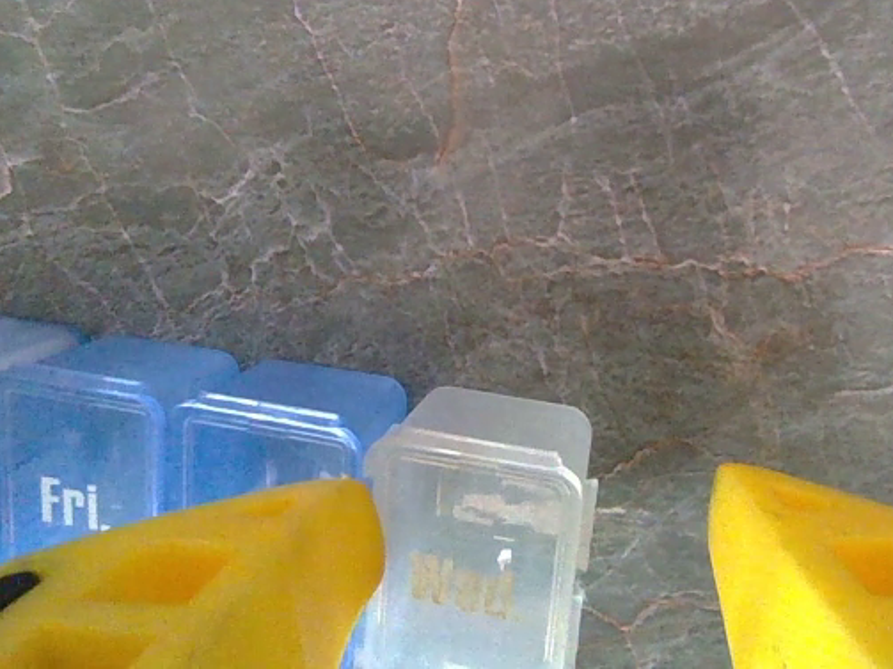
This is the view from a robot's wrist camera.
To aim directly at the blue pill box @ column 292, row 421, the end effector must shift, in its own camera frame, up.
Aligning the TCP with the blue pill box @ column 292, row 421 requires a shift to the left.
